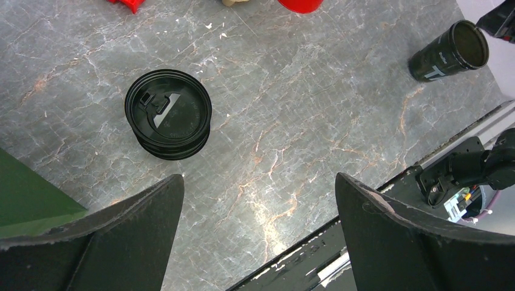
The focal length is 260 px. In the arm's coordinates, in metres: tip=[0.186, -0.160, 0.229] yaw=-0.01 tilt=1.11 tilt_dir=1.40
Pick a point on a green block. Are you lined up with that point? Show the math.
Green block: pixel (38, 208)
Where the gripper would land if it went straight down: (207, 192)
Offset right in the image ~ -0.148 m
Offset up in the image ~ -0.018 m
Image right, in the arm's axes = (cos(yaw), sin(yaw)) = (cos(-0.01), sin(-0.01)) = (1.000, -0.010)
Image up, in the arm's axes = (-sin(yaw), cos(yaw)) = (0.010, 1.000)
Move = offset right * image right + offset up * image up = -0.148 * (1.000, -0.010) + (-0.018) * (0.010, 1.000) = (-0.148, -0.017) m
Target = tip + move = (0.186, -0.160) + (-0.148, -0.017) = (0.038, -0.177) m
Length of the move = sqrt((-0.148)**2 + (-0.017)**2) = 0.149 m
Lined up (within 0.02 m)? 0.149 >= 0.02, so no
